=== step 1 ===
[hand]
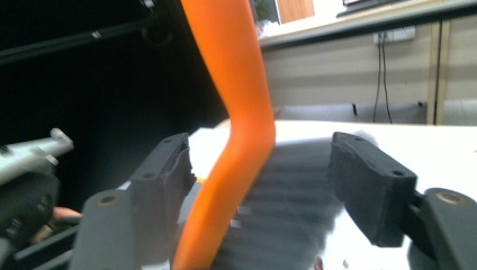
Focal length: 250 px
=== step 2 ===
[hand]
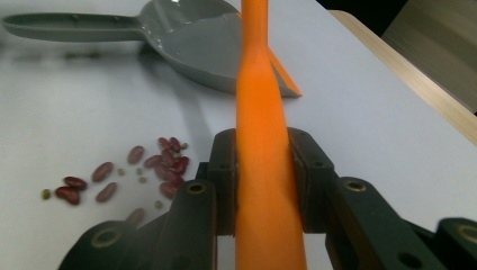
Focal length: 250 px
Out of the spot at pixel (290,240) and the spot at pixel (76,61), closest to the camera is the spot at pixel (290,240).
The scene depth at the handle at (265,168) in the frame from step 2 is 0.08 m.
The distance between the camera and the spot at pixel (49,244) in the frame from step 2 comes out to 0.13 m.
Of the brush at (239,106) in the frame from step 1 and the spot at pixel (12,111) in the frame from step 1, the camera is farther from the spot at pixel (12,111) in the frame from step 1.
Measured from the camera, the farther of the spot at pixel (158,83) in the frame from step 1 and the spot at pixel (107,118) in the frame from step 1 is the spot at pixel (158,83) in the frame from step 1.
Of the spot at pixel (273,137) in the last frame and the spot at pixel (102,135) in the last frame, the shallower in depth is the spot at pixel (273,137) in the last frame.
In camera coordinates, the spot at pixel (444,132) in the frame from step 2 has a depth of 0.26 m.
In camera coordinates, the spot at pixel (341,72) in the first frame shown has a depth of 1.36 m.
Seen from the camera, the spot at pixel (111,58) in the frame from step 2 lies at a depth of 0.25 m.
